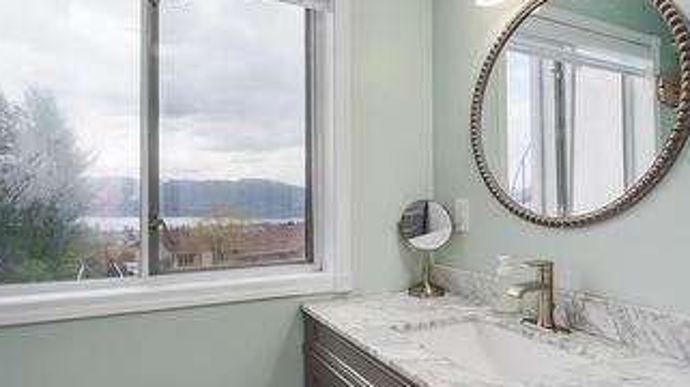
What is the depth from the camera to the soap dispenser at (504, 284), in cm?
137.9
